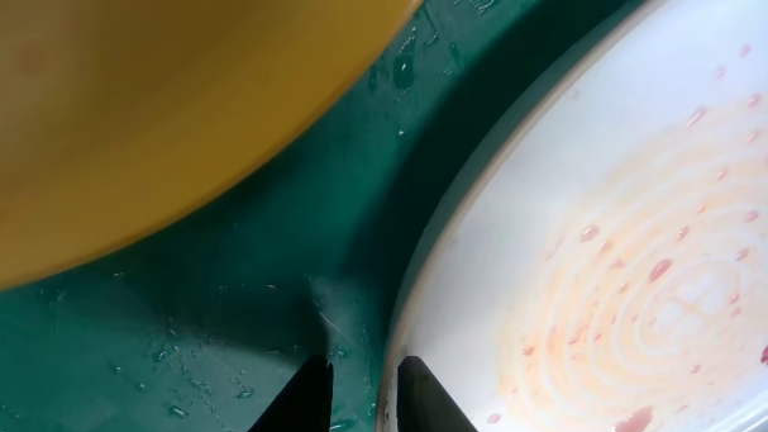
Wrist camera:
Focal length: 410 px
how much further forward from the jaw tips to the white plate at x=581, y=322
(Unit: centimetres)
Approx. 1.6 cm.

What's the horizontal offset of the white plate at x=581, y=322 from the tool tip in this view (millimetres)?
Right by 59 mm.

